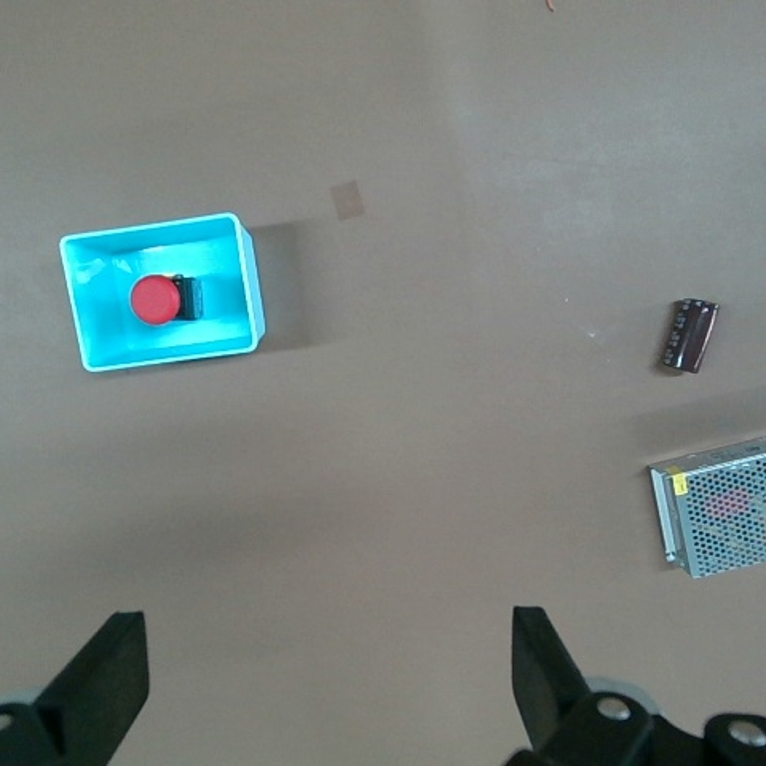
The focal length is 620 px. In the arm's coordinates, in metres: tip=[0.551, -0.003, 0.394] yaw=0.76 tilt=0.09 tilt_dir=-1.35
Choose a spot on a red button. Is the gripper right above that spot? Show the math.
Red button: pixel (155, 299)
Going straight down, the gripper lands at: (381, 385)
Error right in the picture ≈ -0.171 m
Error up in the picture ≈ 0.083 m
Picture right, in the arm's axes = (cos(yaw), sin(yaw)) = (cos(0.76), sin(0.76)) = (0.725, 0.689)
Picture up, in the arm's axes = (-sin(yaw), cos(yaw)) = (-0.689, 0.725)
Move = error right · picture right + error up · picture up = -0.171 · (0.725, 0.689) + 0.083 · (-0.689, 0.725) = (-0.181, -0.058) m
Goal = tip + move = (0.551, -0.003) + (-0.181, -0.058) = (0.370, -0.061) m
Length of the move = √((-0.181)² + (-0.058)²) = 0.190 m
Lined up (within 0.02 m)? 0.190 ≥ 0.02, so no
